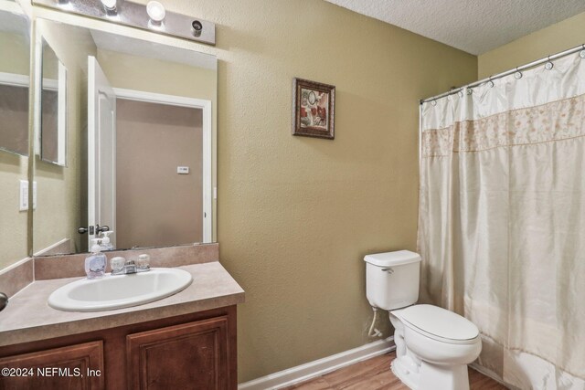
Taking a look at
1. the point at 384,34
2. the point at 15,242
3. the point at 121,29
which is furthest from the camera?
the point at 384,34

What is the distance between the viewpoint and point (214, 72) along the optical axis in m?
1.50

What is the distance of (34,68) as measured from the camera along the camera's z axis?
1166 mm

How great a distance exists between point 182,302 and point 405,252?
5.37 ft

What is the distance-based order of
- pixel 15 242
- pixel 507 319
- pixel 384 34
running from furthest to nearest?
pixel 384 34
pixel 507 319
pixel 15 242

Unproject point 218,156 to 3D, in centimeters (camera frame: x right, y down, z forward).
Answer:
(-42, -22, 153)

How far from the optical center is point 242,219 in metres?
1.60

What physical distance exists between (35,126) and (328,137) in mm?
1522

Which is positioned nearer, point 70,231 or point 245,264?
point 70,231

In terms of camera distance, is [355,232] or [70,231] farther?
[355,232]

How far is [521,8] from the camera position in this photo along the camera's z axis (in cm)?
183

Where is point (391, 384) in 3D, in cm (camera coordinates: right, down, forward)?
(64, 123, 173)

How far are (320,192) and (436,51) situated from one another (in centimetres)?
164

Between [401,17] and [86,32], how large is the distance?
1.99 meters

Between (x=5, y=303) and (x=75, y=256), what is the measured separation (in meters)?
0.45

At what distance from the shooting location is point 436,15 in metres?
1.92

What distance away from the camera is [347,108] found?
6.28 ft

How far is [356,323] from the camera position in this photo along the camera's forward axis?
198 cm

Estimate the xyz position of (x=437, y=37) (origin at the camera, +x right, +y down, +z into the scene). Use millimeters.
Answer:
(1198, -1300, 2211)

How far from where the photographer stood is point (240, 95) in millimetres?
1573

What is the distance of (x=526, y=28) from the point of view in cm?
207

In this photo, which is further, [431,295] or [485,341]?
[431,295]

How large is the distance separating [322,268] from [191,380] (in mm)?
1050
